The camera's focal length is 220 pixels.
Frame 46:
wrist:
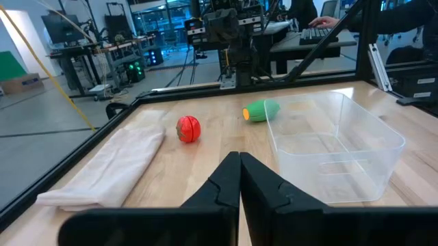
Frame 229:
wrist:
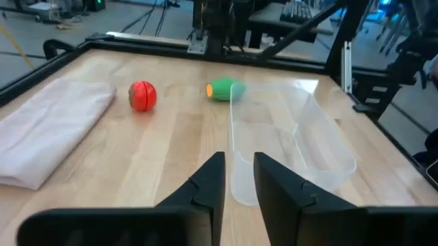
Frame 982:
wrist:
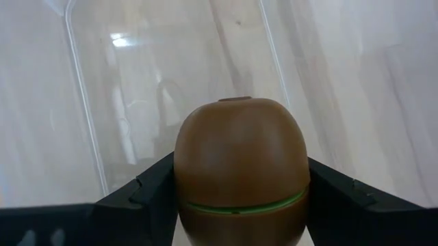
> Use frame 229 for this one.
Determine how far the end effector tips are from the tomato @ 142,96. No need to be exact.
About 13 inches.
